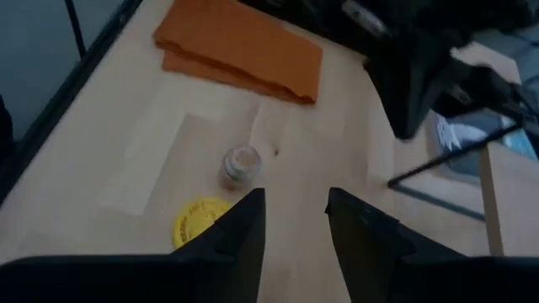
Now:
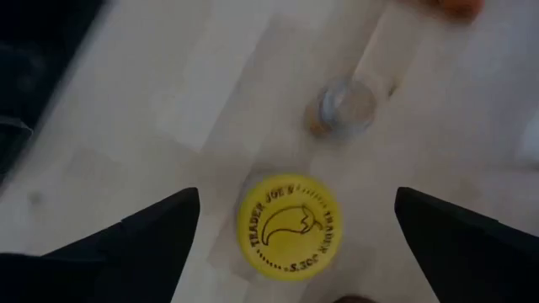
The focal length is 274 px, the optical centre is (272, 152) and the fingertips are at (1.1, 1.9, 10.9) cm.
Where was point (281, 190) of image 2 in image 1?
[198, 205]
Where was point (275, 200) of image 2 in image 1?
[195, 212]
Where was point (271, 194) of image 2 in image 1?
[192, 209]
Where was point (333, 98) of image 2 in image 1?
[230, 156]
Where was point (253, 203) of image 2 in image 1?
[182, 218]
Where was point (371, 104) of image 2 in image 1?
[255, 157]
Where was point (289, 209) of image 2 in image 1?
[203, 214]
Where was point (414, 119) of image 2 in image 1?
[295, 168]
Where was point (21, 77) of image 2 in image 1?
out of view
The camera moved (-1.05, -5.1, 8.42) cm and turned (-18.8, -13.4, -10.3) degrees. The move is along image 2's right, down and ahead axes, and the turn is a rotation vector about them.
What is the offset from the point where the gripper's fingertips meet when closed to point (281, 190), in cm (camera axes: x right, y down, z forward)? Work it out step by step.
Match in image 1: (198, 205)
Lens distortion: small
With the camera's turn undone = (198, 205) rotated by (18.8, 13.4, 10.3) degrees = (264, 106)
Shift in y = 106 - 190 = -84 px
Pixels from centre = 106 - 152 = -46 px
Depth = (focal length × move down - pixels from centre × move ahead) / shift = (274 × (-5.1) - (-46) × 8.42) / (-84) = (-1397.4 - (-387.32)) / (-84) = -1010.08 / (-84) = 12.0 cm
Right of the camera = (x - centre x) × depth / focal length = (281 - 272) × 12.0 / 274 = 0.4 cm
Down from the camera = (y - centre y) × depth / focal length = (190 - 152) × 12.0 / 274 = 1.7 cm
From the fingertips = (right, down, depth) - fingertips = (0.4, 1.7, 12.0) - (1.1, 1.9, 10.9) = (-0.7, -0.2, 1.1) cm
Between the fingers? maybe
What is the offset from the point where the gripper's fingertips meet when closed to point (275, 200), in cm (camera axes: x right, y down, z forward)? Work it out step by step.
Match in image 1: (195, 212)
Lens distortion: small
With the camera's turn undone = (195, 212) rotated by (18.8, 13.4, 10.3) degrees = (261, 112)
Shift in y = 112 - 200 = -88 px
Pixels from centre = 112 - 152 = -40 px
Depth = (focal length × move down - pixels from centre × move ahead) / shift = (274 × (-5.1) - (-40) × 8.42) / (-88) = (-1397.4 - (-336.8)) / (-88) = -1060.6 / (-88) = 12.1 cm
Right of the camera = (x - centre x) × depth / focal length = (275 - 272) × 12.1 / 274 = 0.1 cm
Down from the camera = (y - centre y) × depth / focal length = (200 - 152) × 12.1 / 274 = 2.1 cm
From the fingertips = (right, down, depth) - fingertips = (0.1, 2.1, 12.1) - (1.1, 1.9, 10.9) = (-1.0, 0.2, 1.2) cm
Between the fingers? maybe
